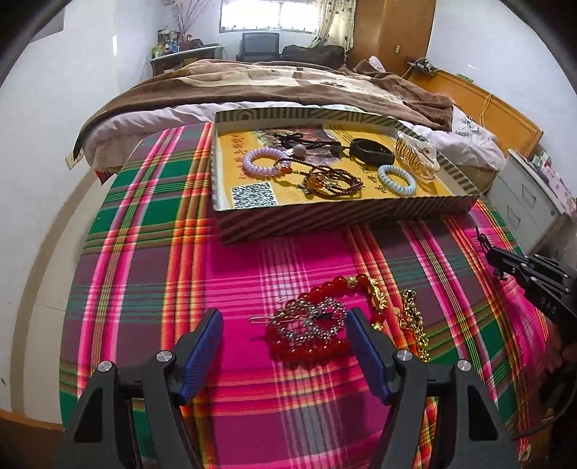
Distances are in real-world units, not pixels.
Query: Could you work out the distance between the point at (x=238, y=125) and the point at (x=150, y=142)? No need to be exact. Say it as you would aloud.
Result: six inches
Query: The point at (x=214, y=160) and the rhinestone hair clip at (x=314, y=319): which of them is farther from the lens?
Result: the point at (x=214, y=160)
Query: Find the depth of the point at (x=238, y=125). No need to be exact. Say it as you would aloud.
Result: eleven inches
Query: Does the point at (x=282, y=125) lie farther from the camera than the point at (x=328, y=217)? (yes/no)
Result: yes
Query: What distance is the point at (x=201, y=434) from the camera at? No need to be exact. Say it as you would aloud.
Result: three inches
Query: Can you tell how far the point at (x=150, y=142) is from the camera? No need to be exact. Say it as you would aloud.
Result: eleven inches
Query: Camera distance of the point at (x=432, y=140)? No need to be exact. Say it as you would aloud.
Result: twenty-four inches
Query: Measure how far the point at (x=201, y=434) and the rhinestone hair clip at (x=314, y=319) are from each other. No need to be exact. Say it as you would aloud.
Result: four inches
